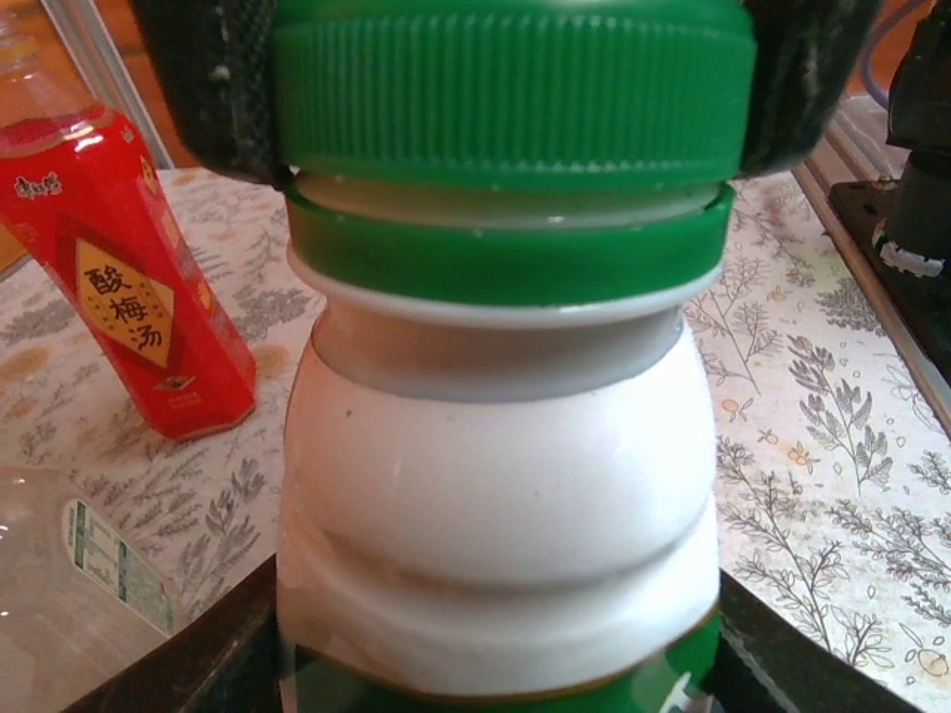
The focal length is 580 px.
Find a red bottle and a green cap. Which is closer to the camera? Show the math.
Red bottle: pixel (83, 204), depth ≈ 24.6 cm
Green cap: pixel (510, 95), depth ≈ 3.8 cm
Compare the depths: 3.8 < 24.6
Closer to the camera: green cap
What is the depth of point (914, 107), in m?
0.301
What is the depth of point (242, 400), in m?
0.339
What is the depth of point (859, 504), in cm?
25.5
